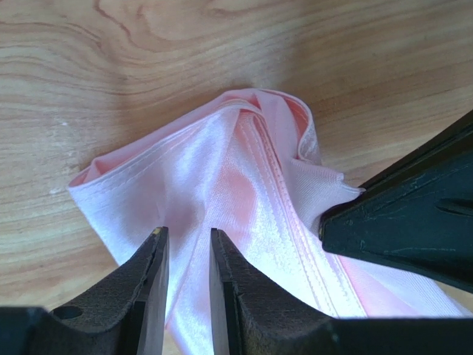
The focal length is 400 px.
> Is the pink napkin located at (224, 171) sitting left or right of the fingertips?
right
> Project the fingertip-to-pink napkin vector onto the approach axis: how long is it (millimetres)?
33 mm
